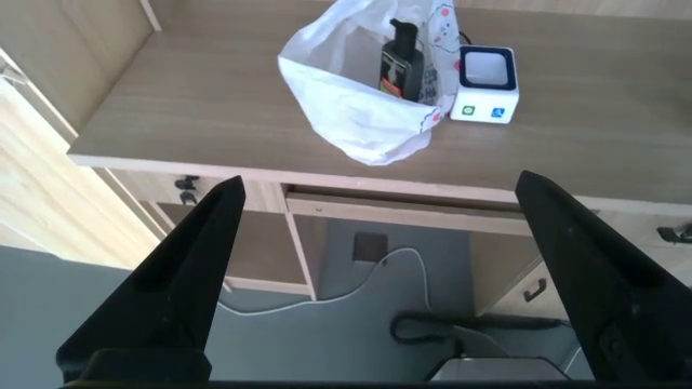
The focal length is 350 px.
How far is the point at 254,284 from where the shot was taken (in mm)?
1091

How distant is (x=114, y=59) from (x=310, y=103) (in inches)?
16.48

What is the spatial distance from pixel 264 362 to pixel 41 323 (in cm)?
70.5

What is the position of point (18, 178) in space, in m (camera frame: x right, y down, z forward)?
(-0.663, -0.049, 0.715)

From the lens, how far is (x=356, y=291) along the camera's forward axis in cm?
113.9

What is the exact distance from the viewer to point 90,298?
3.721 feet

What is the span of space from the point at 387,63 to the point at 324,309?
0.798 m

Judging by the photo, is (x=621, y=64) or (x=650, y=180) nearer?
(x=650, y=180)

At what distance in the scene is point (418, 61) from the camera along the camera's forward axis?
50.4cm

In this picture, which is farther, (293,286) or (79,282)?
(79,282)

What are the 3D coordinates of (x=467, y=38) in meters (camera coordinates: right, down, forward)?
(0.229, -0.320, 0.698)

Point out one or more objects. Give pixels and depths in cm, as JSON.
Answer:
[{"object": "shopping bag", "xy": [357, 119], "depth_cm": 47.5}]

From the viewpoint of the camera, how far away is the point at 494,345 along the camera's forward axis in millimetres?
1047

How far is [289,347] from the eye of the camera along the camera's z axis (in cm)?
104.5

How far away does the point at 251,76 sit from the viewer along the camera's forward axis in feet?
2.077

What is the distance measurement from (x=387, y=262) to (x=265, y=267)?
0.396 m

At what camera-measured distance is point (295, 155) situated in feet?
1.740

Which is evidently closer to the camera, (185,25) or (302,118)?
(302,118)
